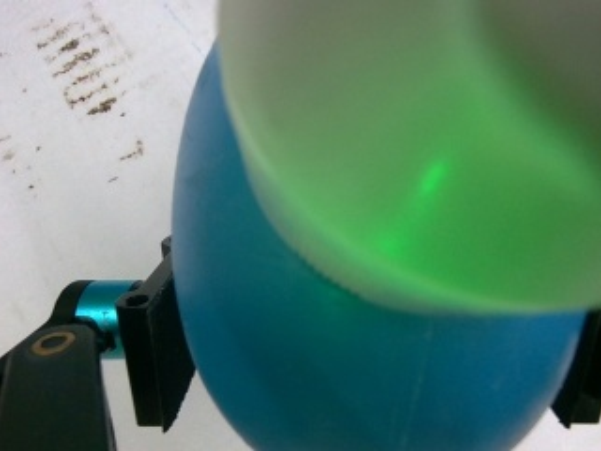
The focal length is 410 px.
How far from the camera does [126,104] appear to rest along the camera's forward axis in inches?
8.94

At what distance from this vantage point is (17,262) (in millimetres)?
202

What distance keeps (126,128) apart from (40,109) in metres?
0.049

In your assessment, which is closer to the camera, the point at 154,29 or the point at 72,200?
the point at 72,200

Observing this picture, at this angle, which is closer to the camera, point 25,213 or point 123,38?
point 25,213

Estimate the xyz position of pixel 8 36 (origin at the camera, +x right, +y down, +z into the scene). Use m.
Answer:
(-0.167, -0.108, 0.235)

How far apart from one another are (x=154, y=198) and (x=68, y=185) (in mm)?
46

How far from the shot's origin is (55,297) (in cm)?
19.8

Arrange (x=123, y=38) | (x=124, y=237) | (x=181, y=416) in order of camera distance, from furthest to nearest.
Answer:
(x=123, y=38), (x=124, y=237), (x=181, y=416)

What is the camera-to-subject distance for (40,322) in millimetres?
195

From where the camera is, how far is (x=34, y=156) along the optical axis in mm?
217

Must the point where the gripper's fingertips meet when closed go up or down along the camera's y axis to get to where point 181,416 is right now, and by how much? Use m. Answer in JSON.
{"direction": "down", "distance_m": 0.081}

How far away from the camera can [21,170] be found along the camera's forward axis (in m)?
0.214

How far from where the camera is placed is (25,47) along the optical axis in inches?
9.18

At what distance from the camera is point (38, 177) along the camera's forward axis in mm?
214

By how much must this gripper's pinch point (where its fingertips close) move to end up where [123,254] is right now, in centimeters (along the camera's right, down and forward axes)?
(-9.9, 0.8, 9.3)

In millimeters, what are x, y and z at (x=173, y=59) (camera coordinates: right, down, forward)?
(-73, -96, 236)

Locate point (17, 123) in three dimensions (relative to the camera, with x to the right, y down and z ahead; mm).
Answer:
(-153, -55, 221)

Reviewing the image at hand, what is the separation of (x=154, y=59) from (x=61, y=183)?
0.286 feet

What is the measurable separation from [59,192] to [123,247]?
46mm

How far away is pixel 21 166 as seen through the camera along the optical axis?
215mm

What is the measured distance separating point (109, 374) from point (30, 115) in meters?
0.146

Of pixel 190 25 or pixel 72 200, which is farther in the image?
pixel 190 25

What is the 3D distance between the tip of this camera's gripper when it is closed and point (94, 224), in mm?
151

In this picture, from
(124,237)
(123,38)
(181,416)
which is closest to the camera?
(181,416)

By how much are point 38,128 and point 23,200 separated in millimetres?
41
